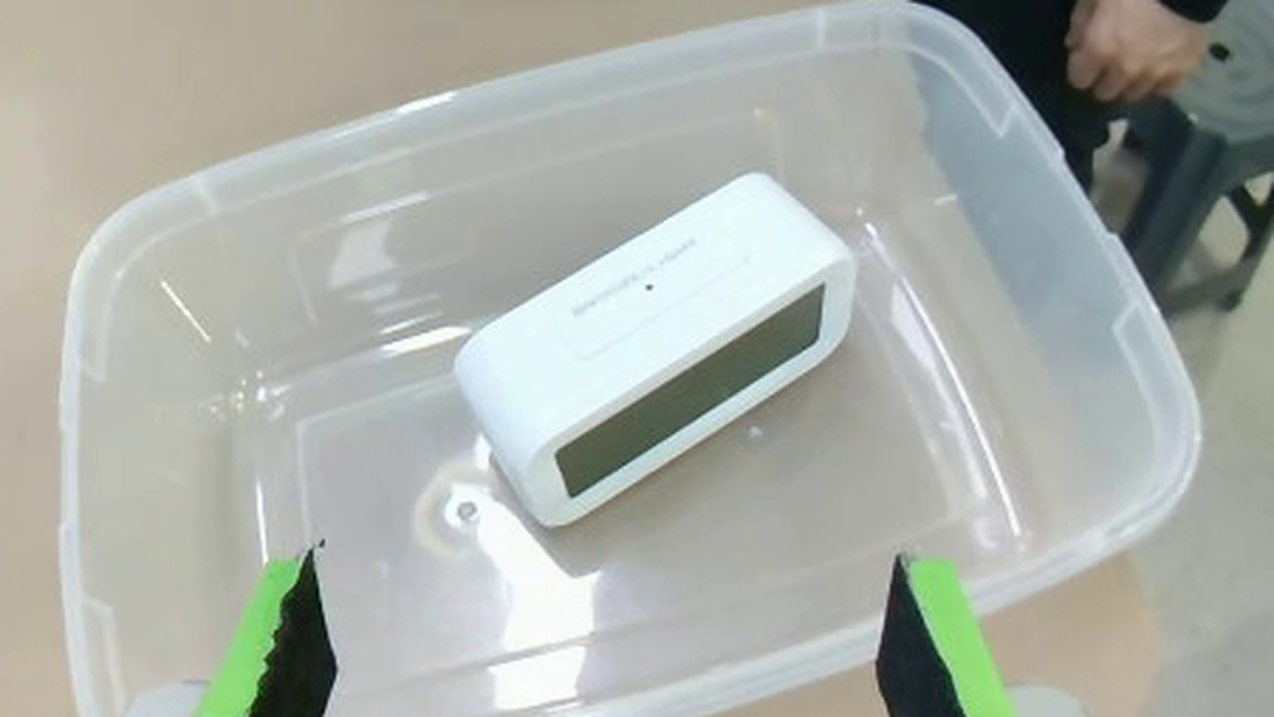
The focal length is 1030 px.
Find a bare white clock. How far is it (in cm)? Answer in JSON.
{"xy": [659, 345], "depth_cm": 31.9}
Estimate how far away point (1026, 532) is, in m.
0.336
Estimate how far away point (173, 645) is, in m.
0.319
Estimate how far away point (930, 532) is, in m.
0.343
